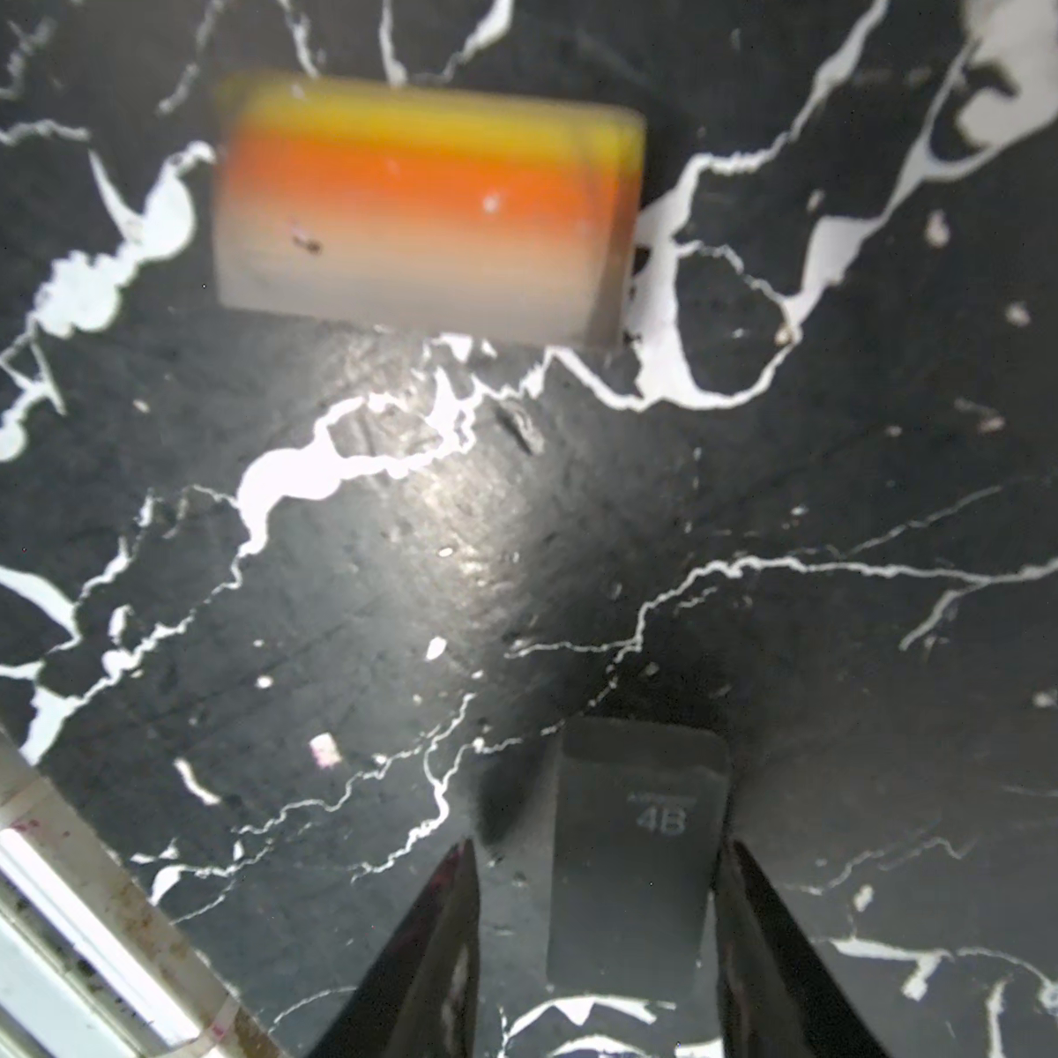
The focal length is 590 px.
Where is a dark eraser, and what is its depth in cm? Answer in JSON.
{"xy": [644, 777], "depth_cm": 8.5}
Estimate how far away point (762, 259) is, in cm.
7.0
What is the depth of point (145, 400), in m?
0.082
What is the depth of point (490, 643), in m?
0.090
